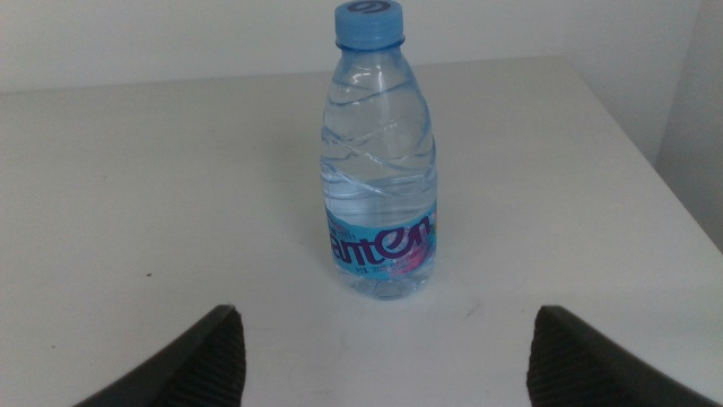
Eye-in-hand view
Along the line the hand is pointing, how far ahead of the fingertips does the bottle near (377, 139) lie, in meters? Approx. 0.148 m.
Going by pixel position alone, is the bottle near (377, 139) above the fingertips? Yes.
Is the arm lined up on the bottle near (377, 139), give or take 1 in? Yes
